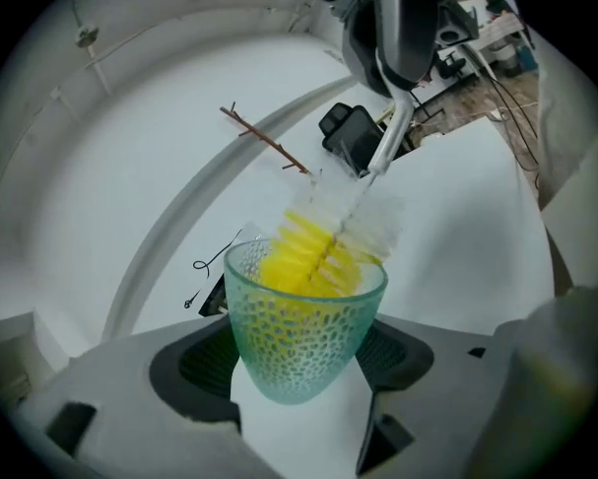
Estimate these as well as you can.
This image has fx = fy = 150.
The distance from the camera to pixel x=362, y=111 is 99.5 cm.
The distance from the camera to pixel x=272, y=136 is 112.0 cm.
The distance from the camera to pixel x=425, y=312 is 14.3 cm.
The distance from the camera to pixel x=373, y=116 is 175.8 cm.
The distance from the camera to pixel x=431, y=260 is 17.4 cm.
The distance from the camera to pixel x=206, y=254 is 85.1 cm.
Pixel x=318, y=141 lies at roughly 129.5 cm from the camera.
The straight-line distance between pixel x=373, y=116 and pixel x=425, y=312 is 273.0 cm.
